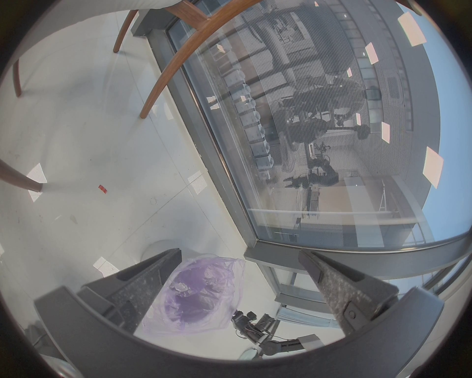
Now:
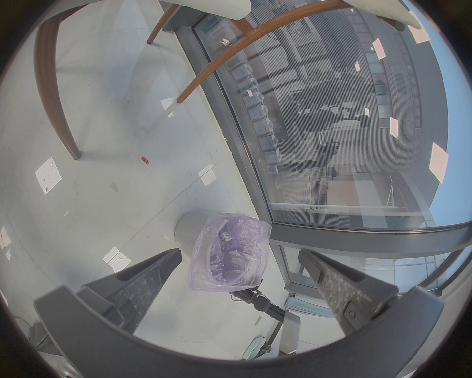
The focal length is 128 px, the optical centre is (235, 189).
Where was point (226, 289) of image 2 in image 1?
[189, 331]
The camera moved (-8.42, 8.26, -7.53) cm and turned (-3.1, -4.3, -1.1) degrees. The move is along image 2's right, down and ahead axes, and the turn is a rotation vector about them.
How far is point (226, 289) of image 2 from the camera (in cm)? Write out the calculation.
Match in image 1: (189, 331)
Lens distortion: too large to triangulate
Depth by eye ≈ 32.4 cm
